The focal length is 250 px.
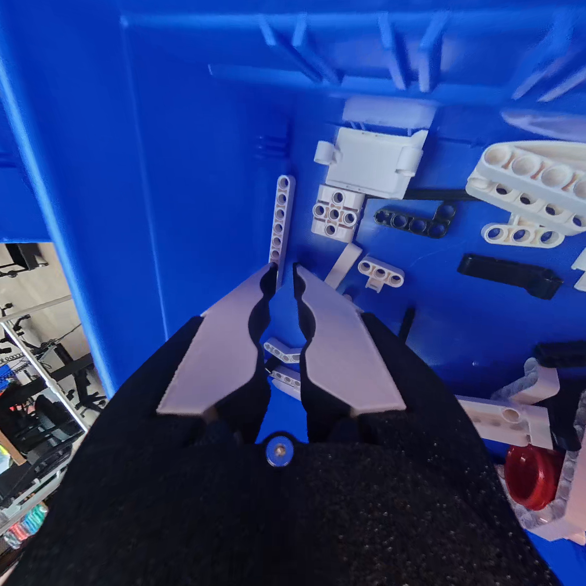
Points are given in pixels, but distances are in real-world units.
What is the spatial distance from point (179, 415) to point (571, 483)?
0.155 meters

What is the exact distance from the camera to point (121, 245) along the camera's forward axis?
3.41 inches

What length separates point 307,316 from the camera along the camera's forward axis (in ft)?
0.332

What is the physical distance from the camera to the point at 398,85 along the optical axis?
65mm

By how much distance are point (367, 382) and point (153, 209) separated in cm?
9.3

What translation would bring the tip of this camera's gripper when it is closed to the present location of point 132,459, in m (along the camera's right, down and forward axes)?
(-0.035, 0.051, -0.099)

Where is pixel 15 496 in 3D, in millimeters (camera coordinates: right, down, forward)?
(-1912, 1405, 1695)

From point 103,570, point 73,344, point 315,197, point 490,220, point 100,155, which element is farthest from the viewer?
point 73,344

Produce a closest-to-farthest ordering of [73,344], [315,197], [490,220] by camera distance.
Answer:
1. [490,220]
2. [315,197]
3. [73,344]

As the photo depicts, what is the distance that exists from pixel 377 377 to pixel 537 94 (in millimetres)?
80

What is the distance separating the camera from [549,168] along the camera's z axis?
2.83 inches

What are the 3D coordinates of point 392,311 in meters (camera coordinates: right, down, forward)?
(0.055, 0.010, 0.137)

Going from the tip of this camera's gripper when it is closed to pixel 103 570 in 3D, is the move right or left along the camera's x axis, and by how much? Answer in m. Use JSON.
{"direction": "left", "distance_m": 0.029}

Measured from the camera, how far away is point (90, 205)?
73 mm

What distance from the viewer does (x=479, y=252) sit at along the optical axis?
0.107 meters

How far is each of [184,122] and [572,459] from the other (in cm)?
20.2

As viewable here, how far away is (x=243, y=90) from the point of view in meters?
0.097

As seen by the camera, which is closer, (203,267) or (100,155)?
(100,155)

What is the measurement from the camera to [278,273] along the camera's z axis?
0.498 ft

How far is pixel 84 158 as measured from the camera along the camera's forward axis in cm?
6.6

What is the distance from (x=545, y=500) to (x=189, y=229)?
0.194 meters

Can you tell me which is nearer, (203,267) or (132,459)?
(132,459)

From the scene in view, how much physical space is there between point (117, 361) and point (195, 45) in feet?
0.372

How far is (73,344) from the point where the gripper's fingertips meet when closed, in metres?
3.222

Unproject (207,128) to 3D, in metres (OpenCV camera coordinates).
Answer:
(-0.032, -0.062, 0.093)

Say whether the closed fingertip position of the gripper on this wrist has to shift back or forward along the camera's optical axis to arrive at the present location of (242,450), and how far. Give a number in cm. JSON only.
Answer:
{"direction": "back", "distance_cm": 10.1}

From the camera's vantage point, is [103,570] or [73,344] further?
[73,344]
